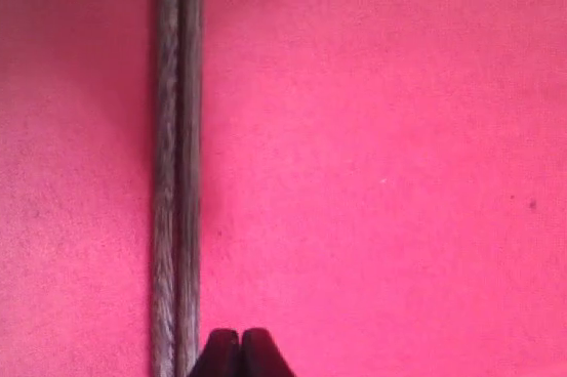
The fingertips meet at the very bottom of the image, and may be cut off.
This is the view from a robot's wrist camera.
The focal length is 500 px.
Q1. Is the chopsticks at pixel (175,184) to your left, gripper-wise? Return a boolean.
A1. true

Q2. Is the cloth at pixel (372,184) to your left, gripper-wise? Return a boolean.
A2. false

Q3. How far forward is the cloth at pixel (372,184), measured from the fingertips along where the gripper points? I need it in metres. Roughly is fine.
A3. 0.05 metres

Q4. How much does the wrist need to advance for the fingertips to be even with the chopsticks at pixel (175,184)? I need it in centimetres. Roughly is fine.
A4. 4 centimetres

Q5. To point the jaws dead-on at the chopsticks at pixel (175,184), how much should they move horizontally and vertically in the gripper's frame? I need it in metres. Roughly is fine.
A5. 0.02 metres to the left / 0.03 metres up

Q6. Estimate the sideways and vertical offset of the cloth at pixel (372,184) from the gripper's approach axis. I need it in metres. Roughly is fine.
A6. 0.04 metres to the right / 0.03 metres up

